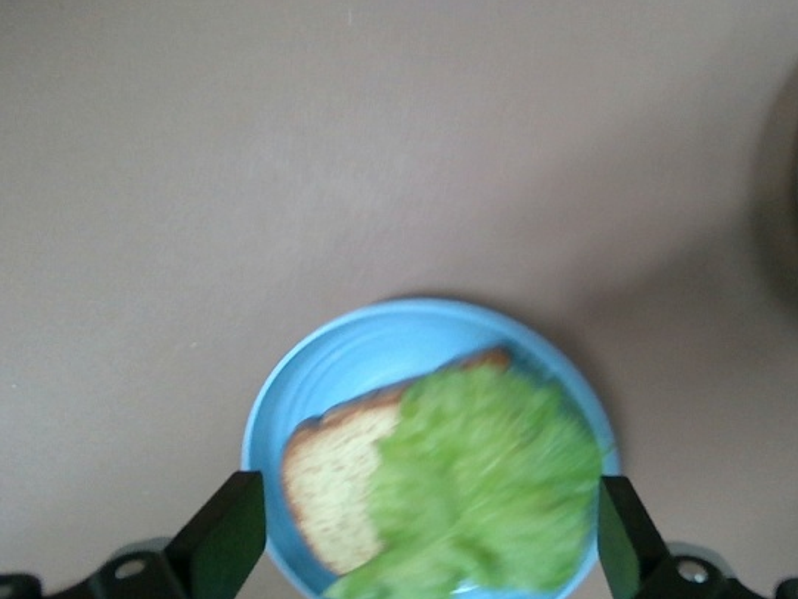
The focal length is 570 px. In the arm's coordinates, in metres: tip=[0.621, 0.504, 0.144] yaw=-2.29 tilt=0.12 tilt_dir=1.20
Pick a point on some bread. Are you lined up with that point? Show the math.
Bread: pixel (332, 484)
Where the gripper would land: (480, 358)
Gap right in the image ~ -0.081 m
Gap up in the image ~ -0.074 m
Image right, in the arm's axes = (cos(yaw), sin(yaw)) = (cos(-2.29), sin(-2.29)) = (-0.659, -0.752)
Image up, in the arm's axes = (-sin(yaw), cos(yaw)) = (0.752, -0.659)
Move = gap right * image right + gap up * image up = -0.081 * (-0.659, -0.752) + (-0.074) * (0.752, -0.659) = (-0.002, 0.110) m
Goal = tip + move = (0.621, 0.504) + (-0.002, 0.110) = (0.619, 0.614) m
Length of the move = sqrt((-0.002)**2 + 0.110**2) = 0.110 m
Lined up (within 0.02 m)? 0.110 >= 0.02, so no
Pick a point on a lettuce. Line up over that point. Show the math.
Lettuce: pixel (480, 492)
Where the gripper would land: (480, 358)
Gap right in the image ~ 0.001 m
Gap up in the image ~ -0.065 m
Image right, in the arm's axes = (cos(yaw), sin(yaw)) = (cos(-2.29), sin(-2.29)) = (-0.659, -0.752)
Image up, in the arm's axes = (-sin(yaw), cos(yaw)) = (0.752, -0.659)
Move = gap right * image right + gap up * image up = 0.001 * (-0.659, -0.752) + (-0.065) * (0.752, -0.659) = (-0.050, 0.042) m
Goal = tip + move = (0.621, 0.504) + (-0.050, 0.042) = (0.571, 0.546) m
Length of the move = sqrt((-0.050)**2 + 0.042**2) = 0.065 m
Lined up to begin with (within 0.02 m)? 0.065 >= 0.02, so no
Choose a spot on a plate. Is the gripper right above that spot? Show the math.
Plate: pixel (319, 397)
Where the gripper would land: (480, 358)
Gap right in the image ~ -0.088 m
Gap up in the image ~ -0.025 m
Image right, in the arm's axes = (cos(yaw), sin(yaw)) = (cos(-2.29), sin(-2.29)) = (-0.659, -0.752)
Image up, in the arm's axes = (-sin(yaw), cos(yaw)) = (0.752, -0.659)
Move = gap right * image right + gap up * image up = -0.088 * (-0.659, -0.752) + (-0.025) * (0.752, -0.659) = (0.039, 0.083) m
Goal = tip + move = (0.621, 0.504) + (0.039, 0.083) = (0.660, 0.587) m
Length of the move = sqrt(0.039**2 + 0.083**2) = 0.092 m
Lined up (within 0.02 m)? 0.092 >= 0.02, so no
